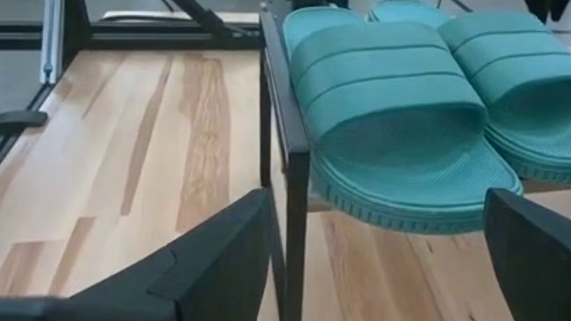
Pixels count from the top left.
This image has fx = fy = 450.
Question: What's the camera's distance to point [251, 237]? Tell me briefly.
Answer: Depth: 0.089 m.

Question: Quick one: depth of point [193, 275]? Tell me briefly.
Answer: About 0.067 m from the camera.

Question: What is the depth value of point [411, 108]? Tell me briefly.
Answer: It's about 0.223 m away.

Question: depth from camera for point [334, 193]
Tell me briefly.
Answer: Roughly 0.227 m.

Question: I want to know how far point [475, 212] is from the camera. Tell me briefly.
Answer: It's 0.192 m away.

Question: Looking at this photo, what's the depth of point [319, 203]? Tell me briefly.
Answer: The camera is 0.242 m from point [319, 203].

